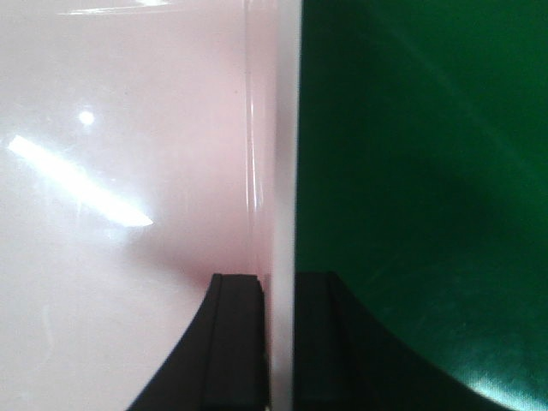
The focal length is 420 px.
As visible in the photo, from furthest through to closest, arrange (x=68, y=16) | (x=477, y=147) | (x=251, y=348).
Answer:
1. (x=477, y=147)
2. (x=68, y=16)
3. (x=251, y=348)

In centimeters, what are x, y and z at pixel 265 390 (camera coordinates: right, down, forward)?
(-0.1, 3.3, 7.1)

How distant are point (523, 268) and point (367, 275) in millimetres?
74

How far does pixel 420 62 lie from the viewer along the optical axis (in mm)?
198

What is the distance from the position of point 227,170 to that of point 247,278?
0.09 m

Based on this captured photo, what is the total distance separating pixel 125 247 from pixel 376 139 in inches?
4.86

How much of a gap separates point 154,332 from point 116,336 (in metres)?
0.02

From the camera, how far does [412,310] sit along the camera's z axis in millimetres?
203

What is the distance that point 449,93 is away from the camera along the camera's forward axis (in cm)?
19.9

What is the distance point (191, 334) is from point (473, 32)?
186 mm

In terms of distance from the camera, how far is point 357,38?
0.636 ft

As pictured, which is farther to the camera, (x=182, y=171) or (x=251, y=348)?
(x=182, y=171)

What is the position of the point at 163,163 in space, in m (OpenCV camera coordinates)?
(-0.046, -0.012, 0.181)

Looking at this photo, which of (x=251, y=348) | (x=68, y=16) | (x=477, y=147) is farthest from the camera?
(x=477, y=147)

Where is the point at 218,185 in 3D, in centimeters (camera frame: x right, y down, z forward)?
(-2.3, -0.3, 18.5)

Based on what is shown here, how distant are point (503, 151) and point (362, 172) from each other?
0.220 feet

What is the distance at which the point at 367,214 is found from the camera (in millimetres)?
201

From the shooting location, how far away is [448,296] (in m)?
0.20

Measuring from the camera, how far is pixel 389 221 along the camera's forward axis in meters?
0.20

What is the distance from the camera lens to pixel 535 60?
19.6 centimetres

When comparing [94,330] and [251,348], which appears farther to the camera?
[94,330]

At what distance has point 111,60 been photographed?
17.9cm
